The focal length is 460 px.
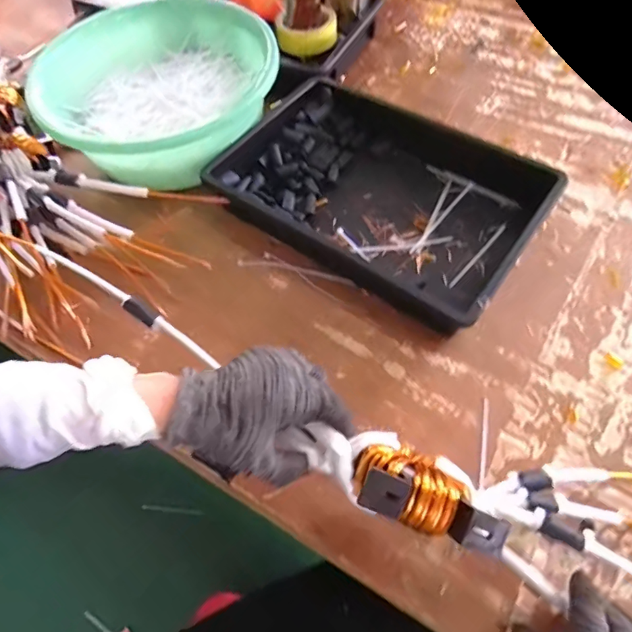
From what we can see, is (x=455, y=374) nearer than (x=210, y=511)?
Yes

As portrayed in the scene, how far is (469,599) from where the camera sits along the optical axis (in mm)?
378

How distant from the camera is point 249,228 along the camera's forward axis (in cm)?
58.7

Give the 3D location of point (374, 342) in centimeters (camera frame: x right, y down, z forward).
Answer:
(6.3, 2.9, 50.5)

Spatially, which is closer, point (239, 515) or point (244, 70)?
point (244, 70)

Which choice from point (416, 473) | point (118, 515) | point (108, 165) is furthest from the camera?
point (118, 515)

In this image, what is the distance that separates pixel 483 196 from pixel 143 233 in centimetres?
42.5

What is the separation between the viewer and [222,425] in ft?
1.056

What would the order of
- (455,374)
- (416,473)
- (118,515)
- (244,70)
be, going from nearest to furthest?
1. (416,473)
2. (455,374)
3. (244,70)
4. (118,515)

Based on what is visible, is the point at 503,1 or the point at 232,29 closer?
the point at 232,29

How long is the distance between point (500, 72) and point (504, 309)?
0.449 metres

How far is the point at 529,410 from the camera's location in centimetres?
45.6

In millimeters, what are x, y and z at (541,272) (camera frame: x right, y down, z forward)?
(262, -51, 539)

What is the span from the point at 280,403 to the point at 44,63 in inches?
22.94

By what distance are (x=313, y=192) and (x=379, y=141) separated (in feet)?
0.411

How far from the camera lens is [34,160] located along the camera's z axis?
1.969ft

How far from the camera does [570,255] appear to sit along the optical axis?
21.58 inches

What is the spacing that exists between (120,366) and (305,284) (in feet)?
0.867

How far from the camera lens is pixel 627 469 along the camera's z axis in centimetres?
42.1

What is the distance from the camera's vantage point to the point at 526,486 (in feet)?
1.239

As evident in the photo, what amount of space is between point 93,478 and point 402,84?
3.409 feet

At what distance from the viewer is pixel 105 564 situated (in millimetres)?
1040

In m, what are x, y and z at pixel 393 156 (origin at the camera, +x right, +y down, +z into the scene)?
(0.107, -0.221, 0.644)
